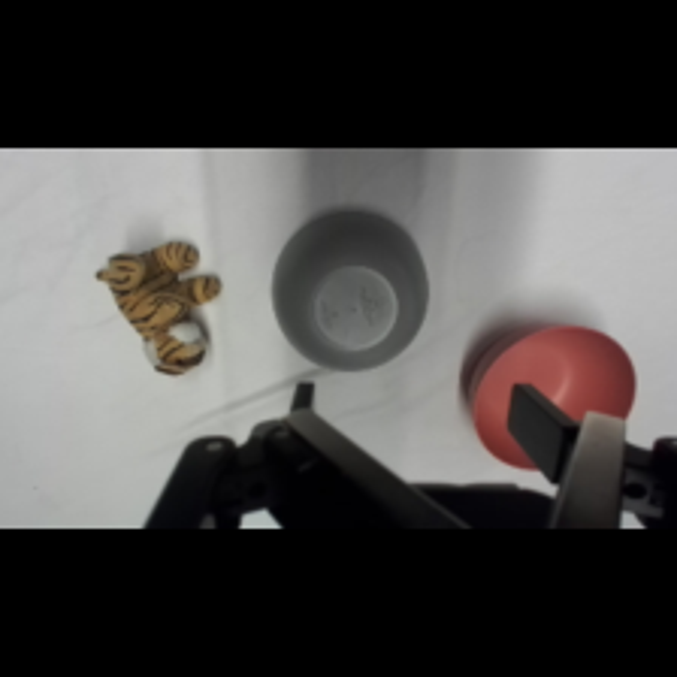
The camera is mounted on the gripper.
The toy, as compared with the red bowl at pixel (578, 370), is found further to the left in the image.
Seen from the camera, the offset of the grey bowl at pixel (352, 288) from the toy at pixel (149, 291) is 0.20 meters right, 0.00 meters up and 0.00 meters back.
